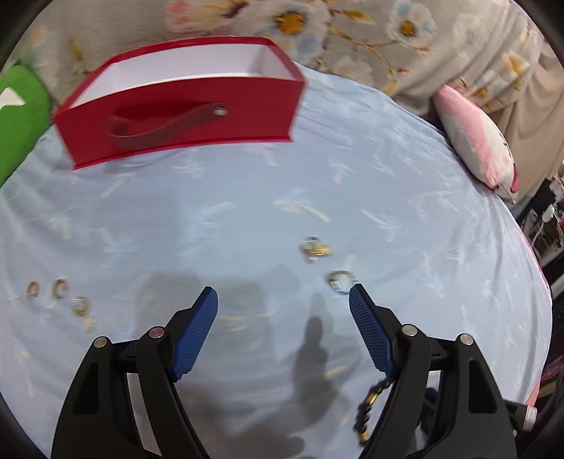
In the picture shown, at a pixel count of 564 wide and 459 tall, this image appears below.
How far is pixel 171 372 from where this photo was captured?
0.055m

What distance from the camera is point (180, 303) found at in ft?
0.440

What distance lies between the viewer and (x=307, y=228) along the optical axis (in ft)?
0.642

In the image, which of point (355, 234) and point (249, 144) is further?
point (249, 144)

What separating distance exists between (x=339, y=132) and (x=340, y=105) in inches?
3.88

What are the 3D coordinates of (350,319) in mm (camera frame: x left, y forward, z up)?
(-52, 149, -68)

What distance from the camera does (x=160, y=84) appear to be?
6.35 inches

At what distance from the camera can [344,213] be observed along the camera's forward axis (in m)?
0.216

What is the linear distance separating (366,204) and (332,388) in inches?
7.48

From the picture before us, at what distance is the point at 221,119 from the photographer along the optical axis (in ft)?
0.744

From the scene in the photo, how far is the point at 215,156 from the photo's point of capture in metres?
0.238

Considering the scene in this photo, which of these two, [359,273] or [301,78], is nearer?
[359,273]

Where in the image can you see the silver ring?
(339, 280)

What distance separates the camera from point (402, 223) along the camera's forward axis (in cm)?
22.7

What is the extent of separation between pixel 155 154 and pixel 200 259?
0.164 metres

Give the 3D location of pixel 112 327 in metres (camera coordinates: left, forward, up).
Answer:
(0.122, 0.109, -0.070)

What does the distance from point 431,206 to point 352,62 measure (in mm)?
428

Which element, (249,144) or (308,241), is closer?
(308,241)
